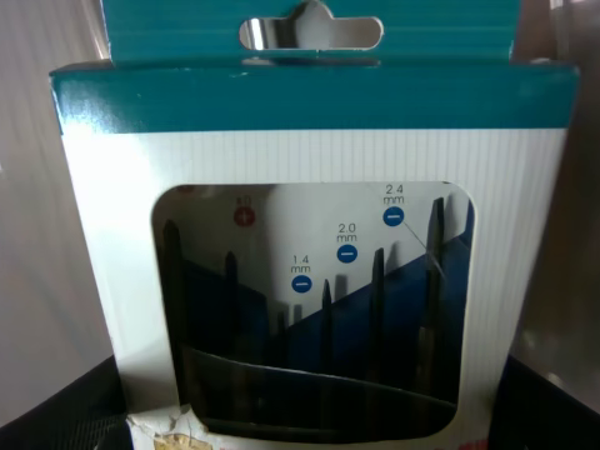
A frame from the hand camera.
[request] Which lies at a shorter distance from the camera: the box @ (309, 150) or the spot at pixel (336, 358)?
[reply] That's the box @ (309, 150).
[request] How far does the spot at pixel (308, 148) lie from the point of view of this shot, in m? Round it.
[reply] About 0.06 meters.
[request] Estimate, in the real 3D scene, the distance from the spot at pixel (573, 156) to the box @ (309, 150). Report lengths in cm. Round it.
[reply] approx 12 centimeters
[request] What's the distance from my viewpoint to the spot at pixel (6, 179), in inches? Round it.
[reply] That's 7 inches.
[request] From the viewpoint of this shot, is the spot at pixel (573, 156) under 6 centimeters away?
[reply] No
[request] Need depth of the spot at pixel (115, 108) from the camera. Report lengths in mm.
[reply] That's 60 millimeters.
